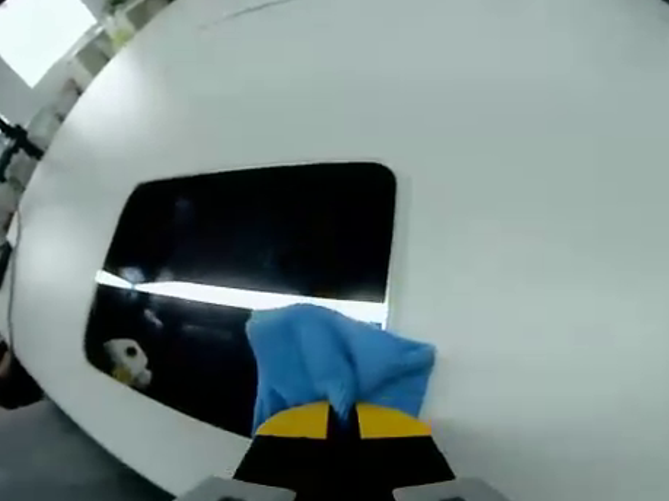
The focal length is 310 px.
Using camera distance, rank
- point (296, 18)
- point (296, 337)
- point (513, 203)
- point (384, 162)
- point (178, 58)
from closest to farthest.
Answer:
point (296, 337) → point (513, 203) → point (384, 162) → point (296, 18) → point (178, 58)

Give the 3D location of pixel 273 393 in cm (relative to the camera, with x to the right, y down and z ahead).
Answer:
(-2.5, 5.9, 11.5)

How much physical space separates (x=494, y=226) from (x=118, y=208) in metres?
0.295

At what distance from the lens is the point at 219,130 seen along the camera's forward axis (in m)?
0.230

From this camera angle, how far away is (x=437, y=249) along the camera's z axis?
14.4 cm

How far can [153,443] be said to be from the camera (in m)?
0.137

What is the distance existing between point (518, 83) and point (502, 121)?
0.055m

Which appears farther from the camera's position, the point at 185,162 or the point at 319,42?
the point at 319,42

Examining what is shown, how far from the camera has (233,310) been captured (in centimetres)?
15.4

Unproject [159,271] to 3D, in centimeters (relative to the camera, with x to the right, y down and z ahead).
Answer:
(-11.6, 1.3, 18.0)

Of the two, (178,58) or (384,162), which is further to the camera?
(178,58)

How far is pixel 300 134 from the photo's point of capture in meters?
0.201

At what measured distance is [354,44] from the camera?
24.1 centimetres

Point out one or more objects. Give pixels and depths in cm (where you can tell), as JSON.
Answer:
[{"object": "floor", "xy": [21, 491]}, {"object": "blue cleaning cloth", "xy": [334, 363], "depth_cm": 11.0}, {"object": "white table", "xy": [545, 174], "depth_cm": 14.6}, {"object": "dark rectangular mirror", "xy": [254, 238]}]

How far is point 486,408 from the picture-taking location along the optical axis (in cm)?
11.0

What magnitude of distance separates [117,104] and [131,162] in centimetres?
22.9

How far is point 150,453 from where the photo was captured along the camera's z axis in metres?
0.134

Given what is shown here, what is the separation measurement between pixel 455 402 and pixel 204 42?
0.505 m
